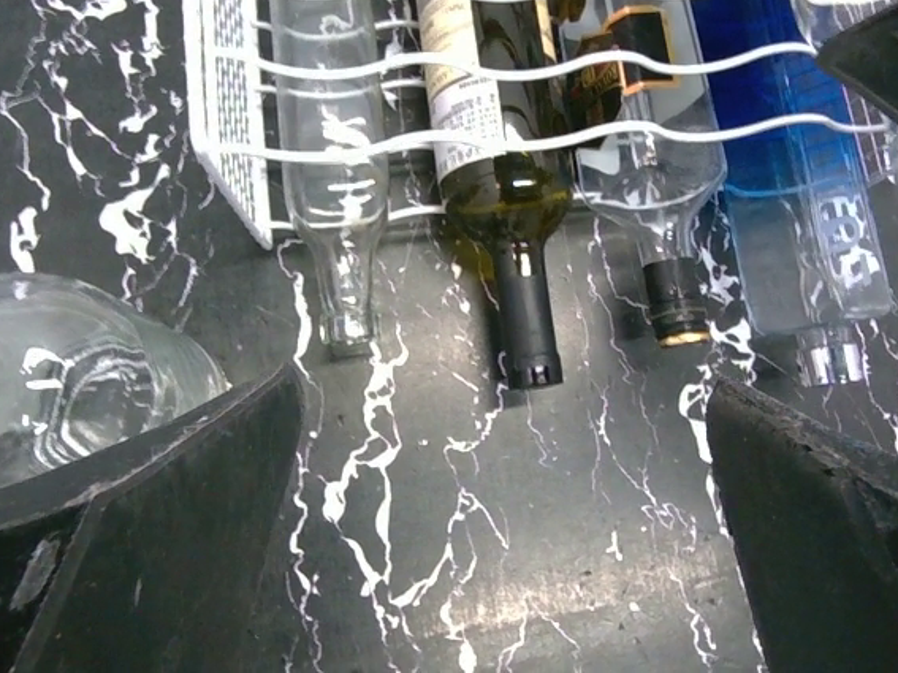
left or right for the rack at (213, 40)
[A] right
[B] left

B

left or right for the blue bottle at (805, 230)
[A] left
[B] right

B

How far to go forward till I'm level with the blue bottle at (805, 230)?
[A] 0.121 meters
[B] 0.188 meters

B

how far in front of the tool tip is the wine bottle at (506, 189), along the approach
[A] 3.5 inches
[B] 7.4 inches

B

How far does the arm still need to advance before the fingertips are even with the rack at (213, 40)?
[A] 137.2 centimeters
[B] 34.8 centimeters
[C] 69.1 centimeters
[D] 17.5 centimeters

D

